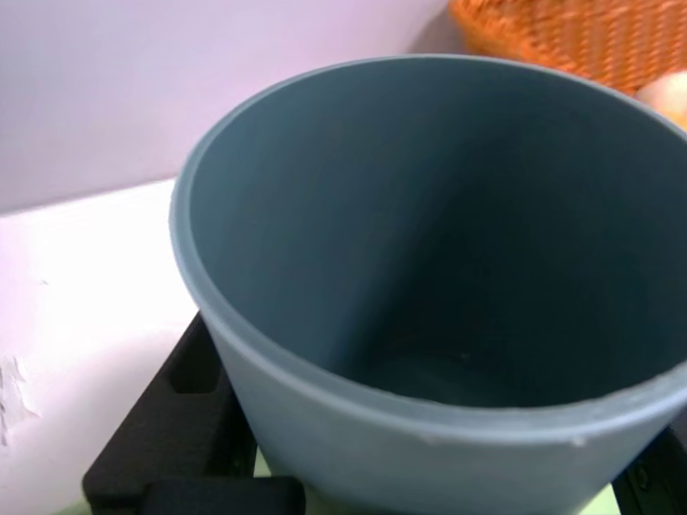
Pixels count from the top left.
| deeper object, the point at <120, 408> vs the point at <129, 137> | The point at <129, 137>. |
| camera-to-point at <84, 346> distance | 9 in. |
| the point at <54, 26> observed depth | 8 in. |
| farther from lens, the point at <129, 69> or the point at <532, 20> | The point at <532, 20>. |
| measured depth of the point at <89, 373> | 8 in. |
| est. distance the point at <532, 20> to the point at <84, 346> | 13 in. |
